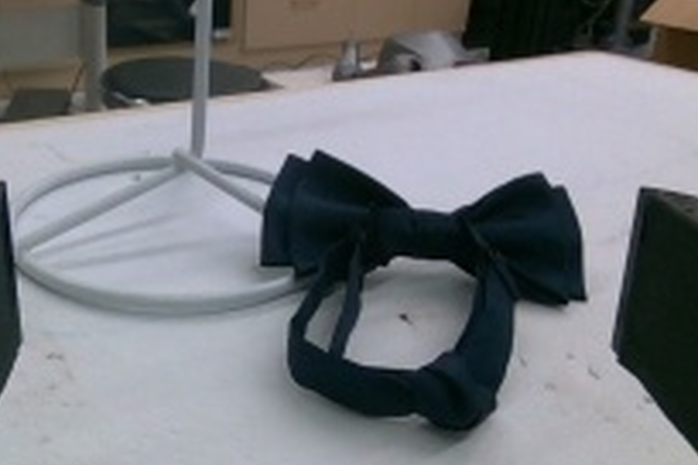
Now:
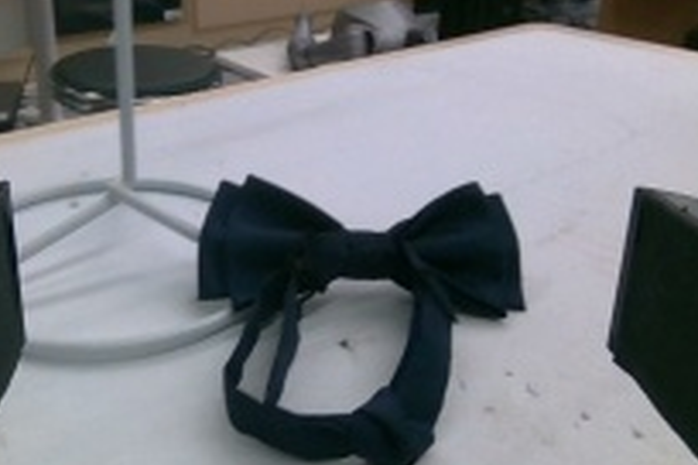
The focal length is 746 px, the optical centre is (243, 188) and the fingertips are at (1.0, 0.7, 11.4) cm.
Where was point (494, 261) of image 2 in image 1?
[557, 250]
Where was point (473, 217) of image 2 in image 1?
[538, 206]
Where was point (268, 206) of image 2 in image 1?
[334, 181]
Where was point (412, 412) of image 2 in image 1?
[476, 375]
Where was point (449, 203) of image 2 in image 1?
[514, 191]
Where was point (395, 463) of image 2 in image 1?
[457, 423]
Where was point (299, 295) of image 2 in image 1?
[362, 267]
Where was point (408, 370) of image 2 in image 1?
[472, 338]
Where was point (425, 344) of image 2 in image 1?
[489, 316]
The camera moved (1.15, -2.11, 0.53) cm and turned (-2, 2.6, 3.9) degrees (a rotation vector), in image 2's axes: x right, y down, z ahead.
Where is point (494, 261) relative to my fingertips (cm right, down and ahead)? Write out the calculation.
Match in image 1: (557, 250)
Lens distortion: small
Without the rotation = (557, 250) rotated by (2, -2.6, -3.9) degrees = (520, 203)
Disparity in y = 203 − 261 = -58 px
Pixels from centre = 203 − 188 = 15 px
Depth = (focal length × move down − pixels from centre × move ahead) / disparity = (746 × (-2.11) − 15 × 0.53) / (-58) = (-1574.06 − 7.95) / (-58) = -1582.01 / (-58) = 27.3 cm
Right of the camera = (x − centre x) × depth / focal length = (494 − 243) × 27.3 / 746 = 9.2 cm
Down from the camera = (y − centre y) × depth / focal length = (261 − 188) × 27.3 / 746 = 2.7 cm
Offset = (right, down, depth) − fingertips = (9.2, 2.7, 27.3) − (1.0, 0.7, 11.4) = (8.2, 2.0, 15.9) cm
Between the fingers? no
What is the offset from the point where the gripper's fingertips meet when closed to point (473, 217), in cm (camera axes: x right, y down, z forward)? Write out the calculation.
Match in image 1: (538, 206)
Lens distortion: small
Without the rotation = (538, 206) rotated by (2, -2.6, -3.9) degrees = (499, 161)
Disparity in y = 161 − 217 = -56 px
Pixels from centre = 161 − 188 = -27 px
Depth = (focal length × move down − pixels from centre × move ahead) / disparity = (746 × (-2.11) − (-27) × 0.53) / (-56) = (-1574.06 − (-14.31)) / (-56) = -1559.75 / (-56) = 27.9 cm
Right of the camera = (x − centre x) × depth / focal length = (473 − 243) × 27.9 / 746 = 8.6 cm
Down from the camera = (y − centre y) × depth / focal length = (217 − 188) × 27.9 / 746 = 1.1 cm
Offset = (right, down, depth) − fingertips = (8.6, 1.1, 27.9) − (1.0, 0.7, 11.4) = (7.6, 0.4, 16.5) cm
Between the fingers? no
